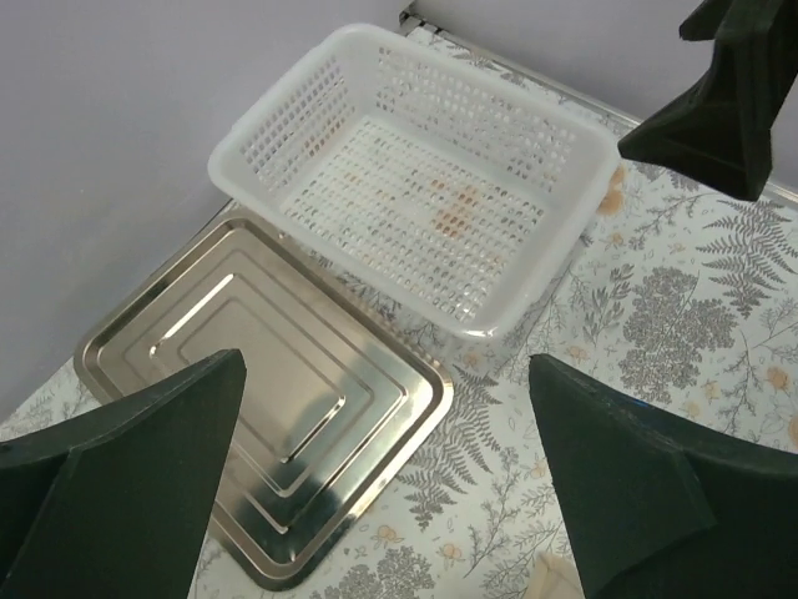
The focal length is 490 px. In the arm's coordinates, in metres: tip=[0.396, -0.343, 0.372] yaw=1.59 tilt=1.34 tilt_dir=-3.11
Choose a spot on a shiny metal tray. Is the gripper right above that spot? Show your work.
Shiny metal tray: pixel (342, 398)
Spot straight below the gripper: (408, 487)
Gap right in the image ≈ -0.066 m
Gap up in the image ≈ 0.084 m
Image right, in the arm's axes = (cos(yaw), sin(yaw)) = (cos(1.59), sin(1.59)) = (-0.019, 1.000)
Image up, in the arm's axes = (-sin(yaw), cos(yaw)) = (-1.000, -0.019)
Move = gap right * image right + gap up * image up = -0.066 * (-0.019, 1.000) + 0.084 * (-1.000, -0.019) = (-0.083, -0.068) m
New position = tip + move = (0.396, -0.343) + (-0.083, -0.068) = (0.313, -0.411) m
Distance to move = sqrt((-0.083)^2 + (-0.068)^2) = 0.107 m
Lined up (within 0.02 m)? 0.107 >= 0.02, so no
